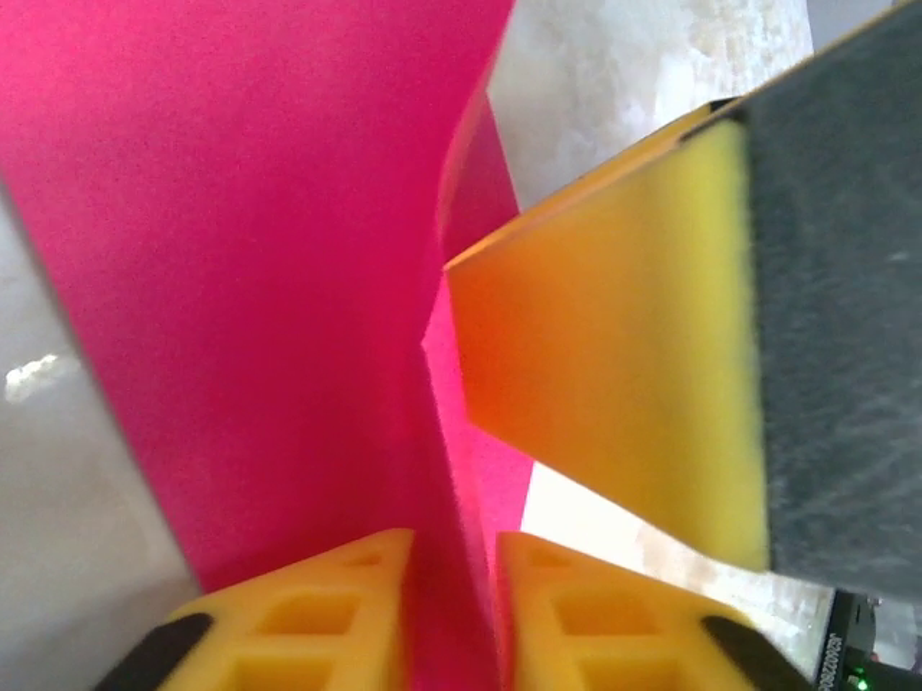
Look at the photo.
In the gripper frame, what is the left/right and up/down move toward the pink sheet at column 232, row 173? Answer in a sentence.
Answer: The offset is 1.3 in left and 2.3 in up.
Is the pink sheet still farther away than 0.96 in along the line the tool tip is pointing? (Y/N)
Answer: N
